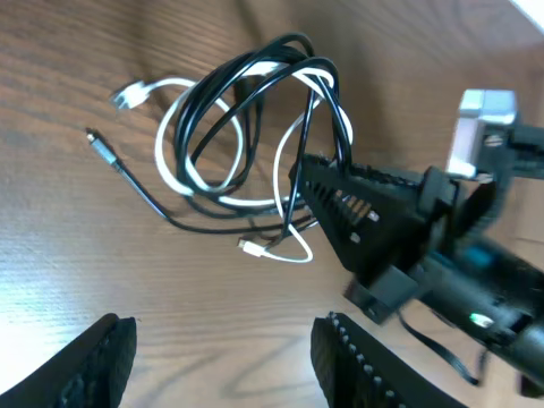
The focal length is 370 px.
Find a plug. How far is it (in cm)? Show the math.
Position in the image: (132, 95)
Opposite edges: (116, 106), (146, 86)
Apparent size = √((146 - 116)² + (106 - 86)²) = 36 px
True size ≈ 2.9 cm
Distance from the camera = focal length · true size / apparent size = 370 · 2.9 / 36 = 29.8 cm
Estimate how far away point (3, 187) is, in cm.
24.6
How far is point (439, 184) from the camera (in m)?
0.23
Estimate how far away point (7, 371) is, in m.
0.26
